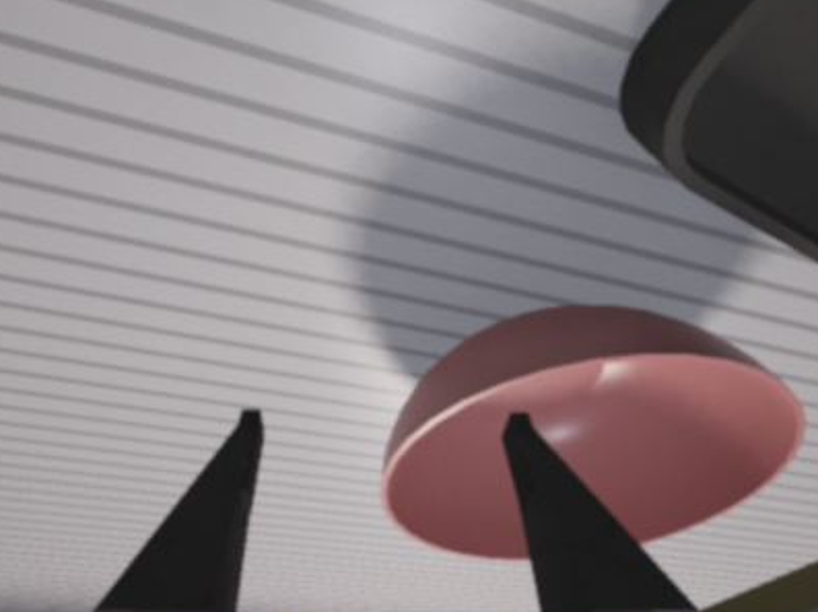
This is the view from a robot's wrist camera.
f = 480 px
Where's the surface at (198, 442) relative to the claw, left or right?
Left
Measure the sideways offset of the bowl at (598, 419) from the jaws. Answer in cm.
Right by 13.9 cm
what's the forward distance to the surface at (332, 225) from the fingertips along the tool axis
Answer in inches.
4.1 in
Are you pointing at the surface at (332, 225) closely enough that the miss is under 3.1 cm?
Yes
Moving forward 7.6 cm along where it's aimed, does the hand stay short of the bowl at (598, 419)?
Yes
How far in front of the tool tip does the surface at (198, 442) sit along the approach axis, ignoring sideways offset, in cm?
10.9 cm
